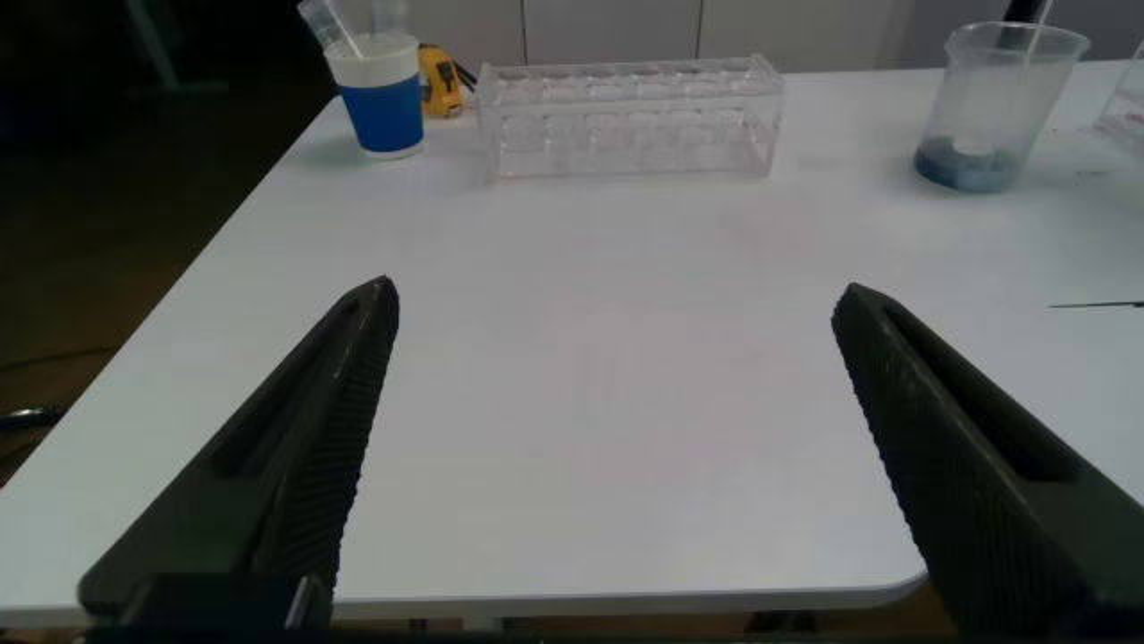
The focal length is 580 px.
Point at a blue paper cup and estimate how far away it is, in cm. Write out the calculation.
Location: (376, 79)
Endpoints: (370, 37), (379, 158)
Span in the image = sqrt((379 - 370)**2 + (158 - 37)**2) = 121 px
Actual span ~ 10.0 cm
Distance from the camera = focal length * actual span / span in the image = 580 * 10.0 / 121 = 47.9 cm
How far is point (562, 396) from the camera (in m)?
0.299
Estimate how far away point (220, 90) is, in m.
2.910
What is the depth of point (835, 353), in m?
0.316
